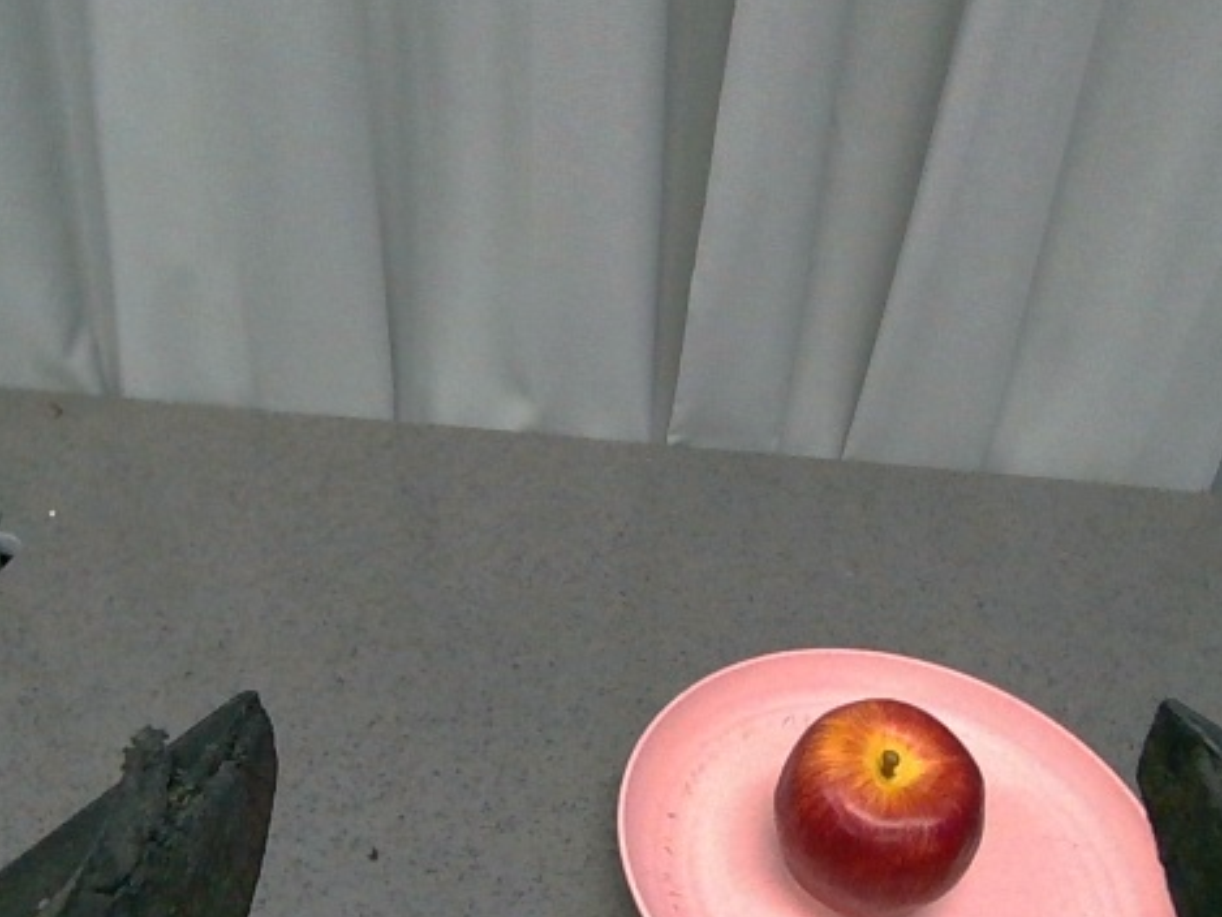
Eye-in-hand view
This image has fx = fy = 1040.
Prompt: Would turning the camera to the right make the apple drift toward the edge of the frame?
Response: No.

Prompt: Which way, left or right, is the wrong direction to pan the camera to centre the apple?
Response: Left.

